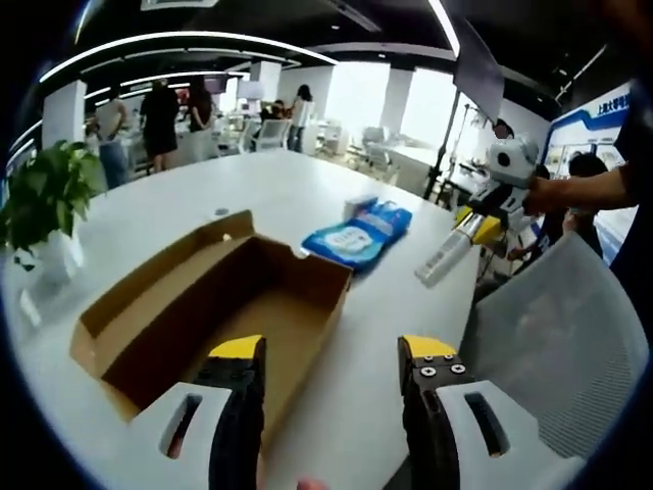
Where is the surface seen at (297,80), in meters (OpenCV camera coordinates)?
(-1.052, -4.703, 4.857)

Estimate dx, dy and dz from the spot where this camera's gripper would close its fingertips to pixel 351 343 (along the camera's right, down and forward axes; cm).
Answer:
(2.7, 8.8, 15.4)

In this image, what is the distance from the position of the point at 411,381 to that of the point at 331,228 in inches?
15.57

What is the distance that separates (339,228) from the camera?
46.5 centimetres

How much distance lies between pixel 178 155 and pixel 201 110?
643 millimetres

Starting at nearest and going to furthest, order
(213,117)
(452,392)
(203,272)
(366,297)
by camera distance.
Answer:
1. (452,392)
2. (203,272)
3. (366,297)
4. (213,117)

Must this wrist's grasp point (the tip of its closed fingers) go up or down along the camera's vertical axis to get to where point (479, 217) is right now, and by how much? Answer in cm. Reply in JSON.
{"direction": "up", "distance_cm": 8.5}

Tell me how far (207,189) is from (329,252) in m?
0.512

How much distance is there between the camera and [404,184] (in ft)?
7.982

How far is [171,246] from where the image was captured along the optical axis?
0.298 m

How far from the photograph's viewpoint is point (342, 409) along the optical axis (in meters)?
0.196

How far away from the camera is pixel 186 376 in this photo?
179 millimetres

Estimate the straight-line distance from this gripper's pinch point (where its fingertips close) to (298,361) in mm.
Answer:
155

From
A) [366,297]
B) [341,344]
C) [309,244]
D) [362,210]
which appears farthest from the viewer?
[362,210]

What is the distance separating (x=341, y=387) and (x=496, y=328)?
293 mm

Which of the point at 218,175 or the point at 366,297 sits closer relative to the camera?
the point at 366,297

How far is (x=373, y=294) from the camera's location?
36.4 cm

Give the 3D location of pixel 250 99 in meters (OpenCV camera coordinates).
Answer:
(-1.477, -2.550, 2.998)

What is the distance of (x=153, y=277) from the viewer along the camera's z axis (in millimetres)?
262

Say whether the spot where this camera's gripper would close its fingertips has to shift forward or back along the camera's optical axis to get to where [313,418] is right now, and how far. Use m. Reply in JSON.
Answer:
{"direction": "forward", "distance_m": 0.059}

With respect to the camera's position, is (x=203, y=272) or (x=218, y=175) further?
(x=218, y=175)

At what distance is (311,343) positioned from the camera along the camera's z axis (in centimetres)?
26.4

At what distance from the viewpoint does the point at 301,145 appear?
355.0 cm

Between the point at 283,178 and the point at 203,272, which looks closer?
the point at 203,272

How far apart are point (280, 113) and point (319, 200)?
8.173 ft

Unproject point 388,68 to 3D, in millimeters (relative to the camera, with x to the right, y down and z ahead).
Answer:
(1288, -4154, 3777)

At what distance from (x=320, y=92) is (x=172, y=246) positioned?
235.34 inches
